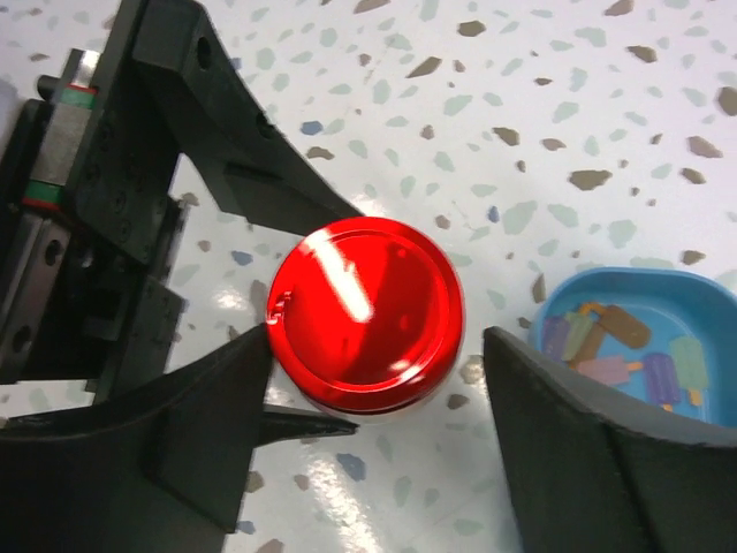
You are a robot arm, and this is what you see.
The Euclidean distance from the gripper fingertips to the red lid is 0.013m.
